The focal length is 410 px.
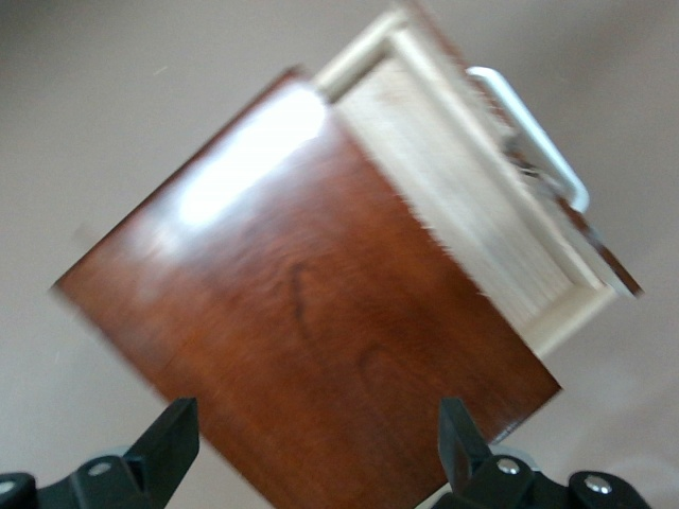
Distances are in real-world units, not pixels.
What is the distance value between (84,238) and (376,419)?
42.9 cm

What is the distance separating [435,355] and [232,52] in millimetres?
420

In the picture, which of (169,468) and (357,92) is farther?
(357,92)

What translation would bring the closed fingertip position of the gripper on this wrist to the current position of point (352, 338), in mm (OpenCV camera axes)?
(18, 2, 167)

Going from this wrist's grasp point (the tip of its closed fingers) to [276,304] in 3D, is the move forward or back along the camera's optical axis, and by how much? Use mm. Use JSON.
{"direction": "forward", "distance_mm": 161}

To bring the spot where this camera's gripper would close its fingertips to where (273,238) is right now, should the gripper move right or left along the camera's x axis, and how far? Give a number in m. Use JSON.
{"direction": "left", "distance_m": 0.043}

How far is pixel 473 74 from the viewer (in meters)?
0.33

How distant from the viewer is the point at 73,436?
1.822 ft

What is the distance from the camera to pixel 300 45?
49.5 centimetres

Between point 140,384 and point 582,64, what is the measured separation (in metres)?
0.70

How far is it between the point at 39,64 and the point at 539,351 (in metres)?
0.64

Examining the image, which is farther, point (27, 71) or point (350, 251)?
point (27, 71)

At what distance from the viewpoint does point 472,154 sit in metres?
0.40

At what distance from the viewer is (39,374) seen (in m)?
0.54

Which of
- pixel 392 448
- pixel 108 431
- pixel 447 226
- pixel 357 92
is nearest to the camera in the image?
pixel 392 448

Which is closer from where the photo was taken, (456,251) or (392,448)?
(392,448)

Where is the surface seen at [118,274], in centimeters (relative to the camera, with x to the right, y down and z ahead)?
(-17.5, 1.2, 31.9)

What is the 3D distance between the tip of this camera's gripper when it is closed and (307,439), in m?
0.20

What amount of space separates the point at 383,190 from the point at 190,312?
0.587 feet

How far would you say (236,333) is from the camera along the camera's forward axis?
327 mm

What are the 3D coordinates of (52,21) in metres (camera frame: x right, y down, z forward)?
(-0.342, -0.280, 0.482)

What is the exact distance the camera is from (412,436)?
1.135ft

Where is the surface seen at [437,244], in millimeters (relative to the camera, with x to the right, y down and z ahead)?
(74, -11, 322)

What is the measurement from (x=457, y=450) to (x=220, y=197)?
9.89 inches

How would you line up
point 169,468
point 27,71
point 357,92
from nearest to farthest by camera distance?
1. point 169,468
2. point 357,92
3. point 27,71

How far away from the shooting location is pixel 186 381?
0.33 m

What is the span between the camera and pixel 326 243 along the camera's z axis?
0.32 meters
